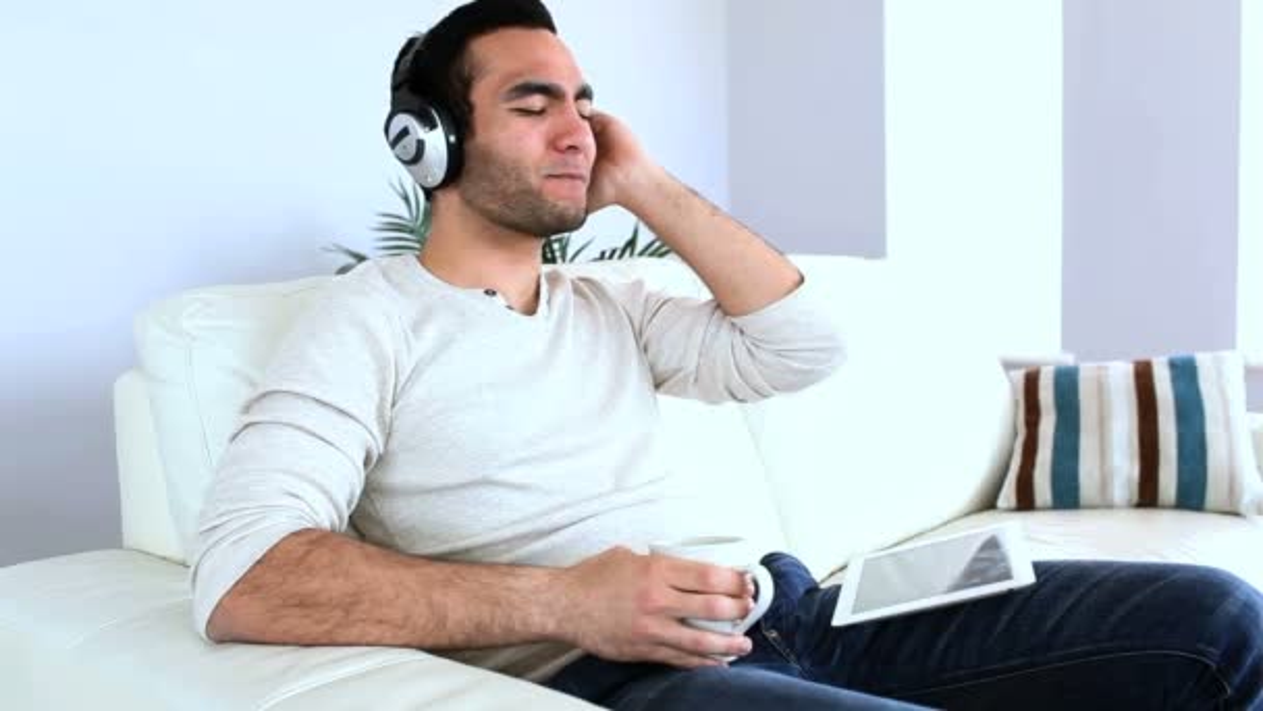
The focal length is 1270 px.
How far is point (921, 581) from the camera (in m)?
1.285
